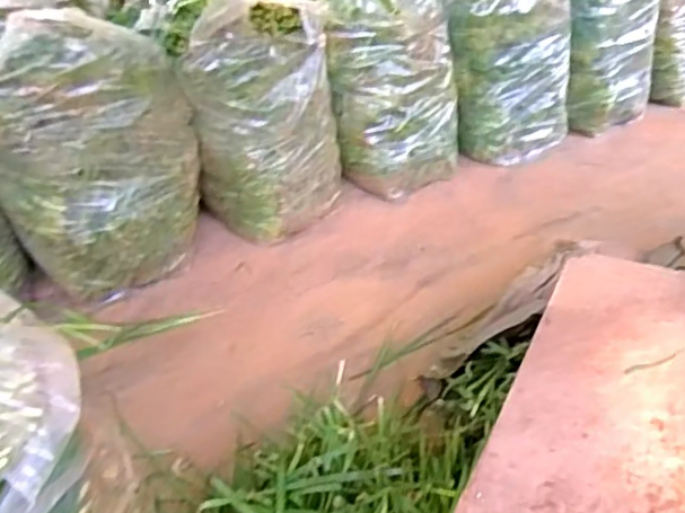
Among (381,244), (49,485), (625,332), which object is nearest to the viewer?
(49,485)

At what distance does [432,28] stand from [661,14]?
747 mm

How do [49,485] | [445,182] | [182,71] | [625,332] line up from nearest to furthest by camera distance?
[49,485]
[625,332]
[182,71]
[445,182]

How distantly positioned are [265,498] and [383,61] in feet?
3.210

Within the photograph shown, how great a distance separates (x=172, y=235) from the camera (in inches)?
54.22

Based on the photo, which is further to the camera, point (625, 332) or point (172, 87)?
point (172, 87)

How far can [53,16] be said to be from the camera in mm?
1288

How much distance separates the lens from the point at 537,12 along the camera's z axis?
1507mm

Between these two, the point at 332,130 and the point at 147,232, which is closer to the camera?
the point at 147,232

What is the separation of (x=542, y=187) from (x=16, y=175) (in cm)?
109.7

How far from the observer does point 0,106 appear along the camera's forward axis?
47.67 inches

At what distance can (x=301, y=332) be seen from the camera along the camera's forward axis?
1.240 metres

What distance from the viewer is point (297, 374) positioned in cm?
118.1

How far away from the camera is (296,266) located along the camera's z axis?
1405mm

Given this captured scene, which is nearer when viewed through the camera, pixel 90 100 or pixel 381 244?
pixel 90 100

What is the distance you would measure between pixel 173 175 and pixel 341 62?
0.422m

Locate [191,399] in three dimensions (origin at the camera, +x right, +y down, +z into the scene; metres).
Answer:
(-0.238, 0.233, 1.157)

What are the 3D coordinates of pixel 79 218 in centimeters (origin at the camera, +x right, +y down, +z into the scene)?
(-45.9, -7.2, 129.0)

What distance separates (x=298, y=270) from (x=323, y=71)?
413 millimetres

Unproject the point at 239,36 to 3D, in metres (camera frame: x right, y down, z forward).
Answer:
(-0.182, -0.409, 1.265)

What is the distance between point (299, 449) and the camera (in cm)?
82.3

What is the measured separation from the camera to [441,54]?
4.965 feet

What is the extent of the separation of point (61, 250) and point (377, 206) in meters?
0.648
